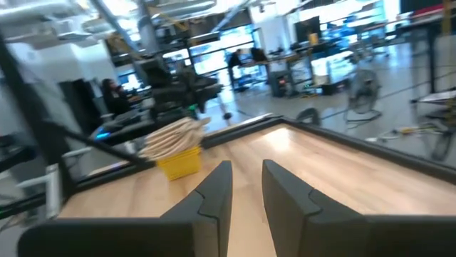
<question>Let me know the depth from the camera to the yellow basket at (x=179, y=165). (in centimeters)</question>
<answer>Looking through the camera, the yellow basket at (x=179, y=165) is about 60.7 centimeters away.</answer>
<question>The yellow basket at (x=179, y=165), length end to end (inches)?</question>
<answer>In the real world, the longest dimension of the yellow basket at (x=179, y=165) is about 3.9 inches.</answer>
